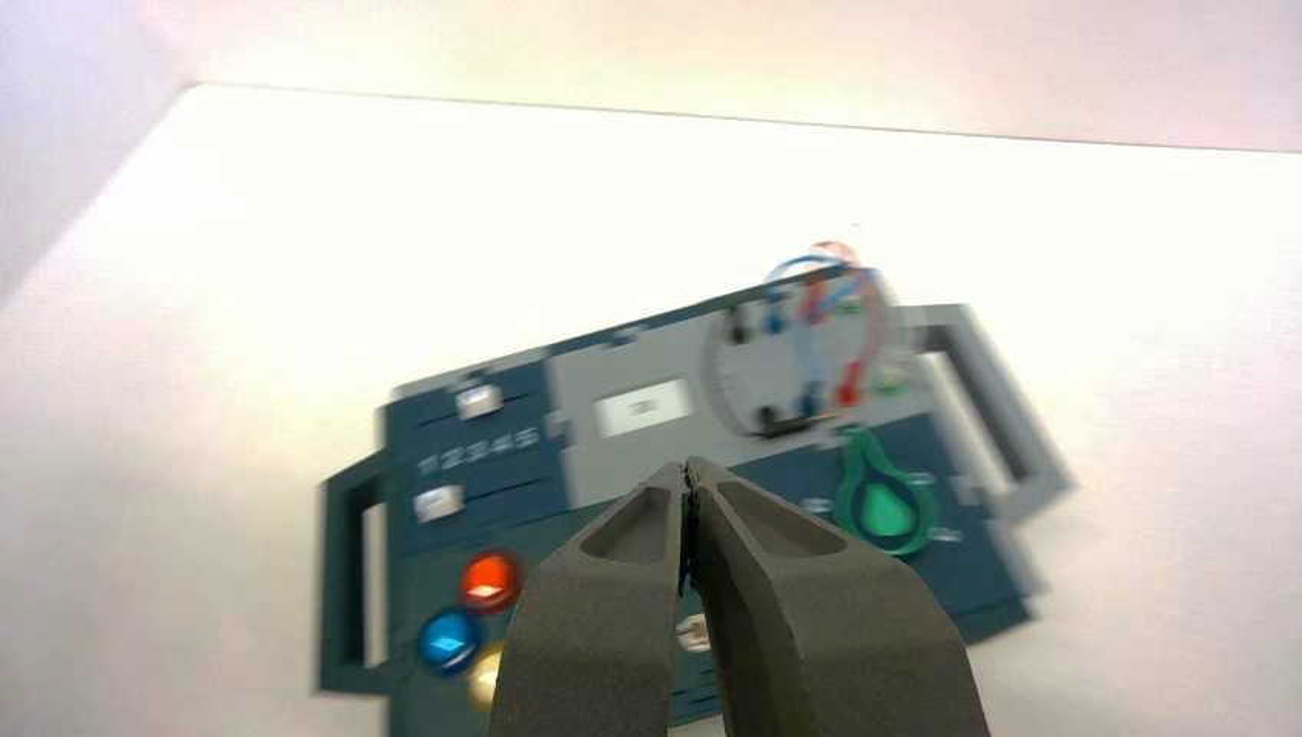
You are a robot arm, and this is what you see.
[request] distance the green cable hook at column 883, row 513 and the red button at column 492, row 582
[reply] roughly 19.5 centimetres
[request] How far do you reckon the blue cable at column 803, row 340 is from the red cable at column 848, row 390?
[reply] roughly 4.0 centimetres
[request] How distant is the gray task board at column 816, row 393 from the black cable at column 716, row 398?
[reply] The distance is about 5.5 centimetres.
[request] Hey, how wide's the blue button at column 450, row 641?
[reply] Around 2.9 centimetres across.
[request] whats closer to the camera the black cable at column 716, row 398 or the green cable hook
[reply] The green cable hook is closer to the camera.
